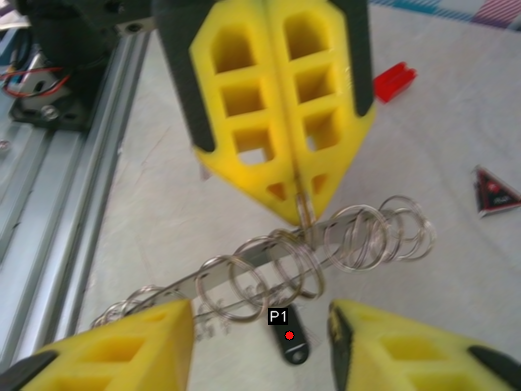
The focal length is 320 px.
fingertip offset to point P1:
2.2 cm right; 12.4 cm down; 9.9 cm forward
